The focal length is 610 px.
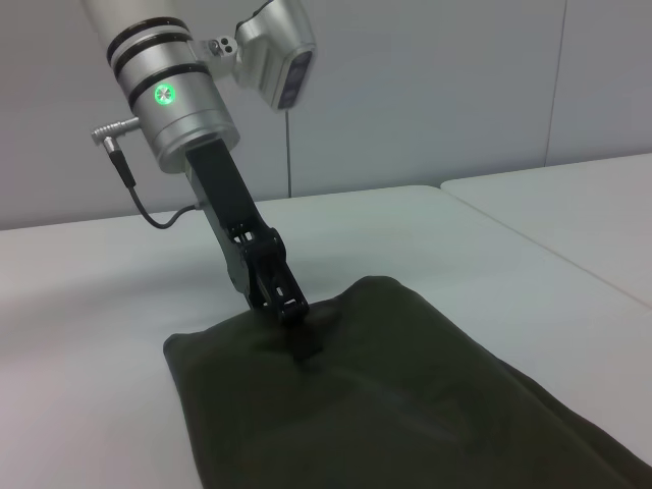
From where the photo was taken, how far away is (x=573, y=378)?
1.400ft

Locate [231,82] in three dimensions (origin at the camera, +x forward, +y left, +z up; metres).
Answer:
(0.726, 0.118, 0.192)

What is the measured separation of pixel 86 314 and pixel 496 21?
60.9 centimetres

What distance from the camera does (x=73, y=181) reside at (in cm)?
71.1

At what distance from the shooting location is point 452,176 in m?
0.87

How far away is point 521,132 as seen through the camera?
880mm

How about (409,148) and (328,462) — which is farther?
(409,148)

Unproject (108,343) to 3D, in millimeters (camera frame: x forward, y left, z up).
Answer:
(479, 172, -75)

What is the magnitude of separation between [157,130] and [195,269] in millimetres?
225

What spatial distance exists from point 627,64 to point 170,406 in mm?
800

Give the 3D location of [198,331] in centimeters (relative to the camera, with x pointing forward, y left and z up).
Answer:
(49.5, 10.7, -6.8)

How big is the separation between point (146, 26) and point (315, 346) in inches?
9.67

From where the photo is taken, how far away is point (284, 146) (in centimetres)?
77.9

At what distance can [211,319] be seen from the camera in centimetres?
51.1

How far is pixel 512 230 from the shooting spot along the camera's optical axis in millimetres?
681

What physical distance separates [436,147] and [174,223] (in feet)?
1.20

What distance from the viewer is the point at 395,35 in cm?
76.6

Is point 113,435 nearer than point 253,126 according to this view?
Yes

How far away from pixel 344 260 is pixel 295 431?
0.26 metres

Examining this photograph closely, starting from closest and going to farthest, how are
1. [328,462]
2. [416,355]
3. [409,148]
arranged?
[328,462]
[416,355]
[409,148]

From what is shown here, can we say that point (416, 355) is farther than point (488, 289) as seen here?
No

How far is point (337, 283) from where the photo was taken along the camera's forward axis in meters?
0.57

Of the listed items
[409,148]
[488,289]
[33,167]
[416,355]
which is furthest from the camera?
[409,148]
